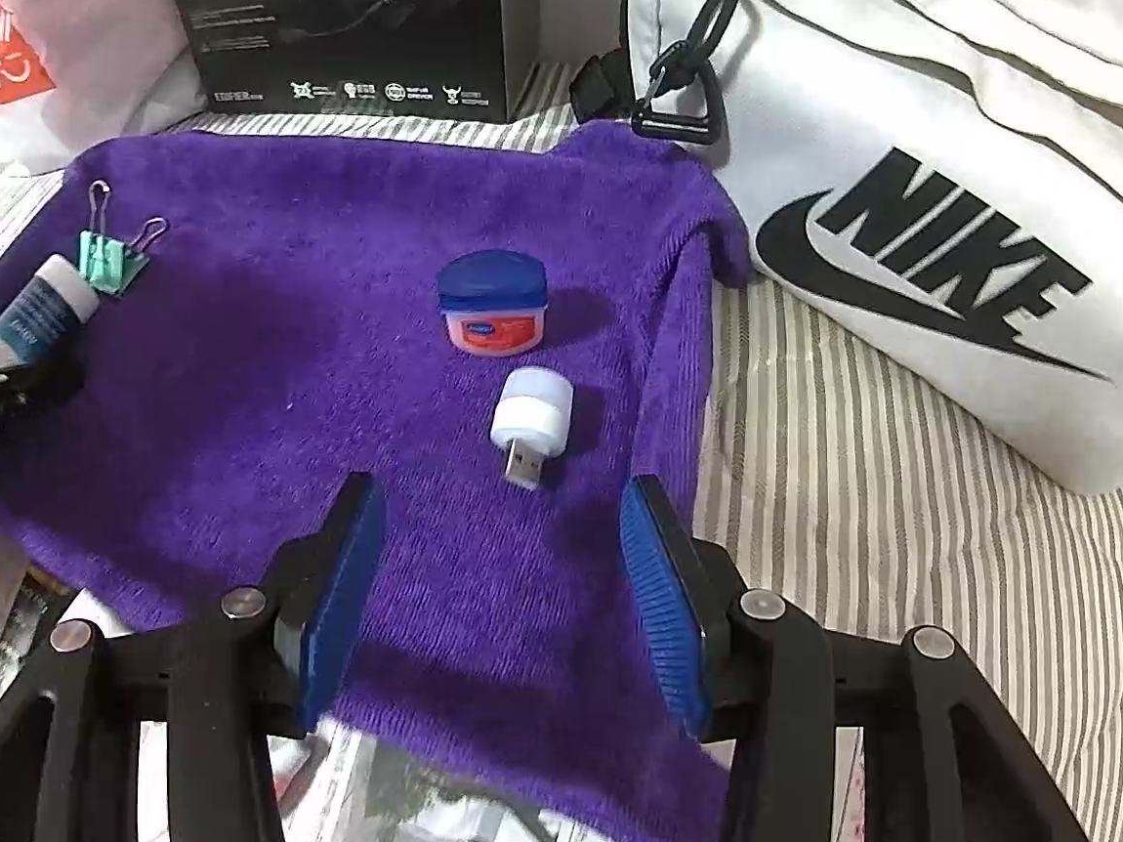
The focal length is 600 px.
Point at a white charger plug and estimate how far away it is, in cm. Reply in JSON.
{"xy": [530, 422], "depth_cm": 17.5}
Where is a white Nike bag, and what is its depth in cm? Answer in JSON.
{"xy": [997, 145], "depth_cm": 13.0}
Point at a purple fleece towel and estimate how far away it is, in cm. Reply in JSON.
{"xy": [281, 352], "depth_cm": 22.3}
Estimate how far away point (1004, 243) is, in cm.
13.5
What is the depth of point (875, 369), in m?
0.209
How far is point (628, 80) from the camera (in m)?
0.311
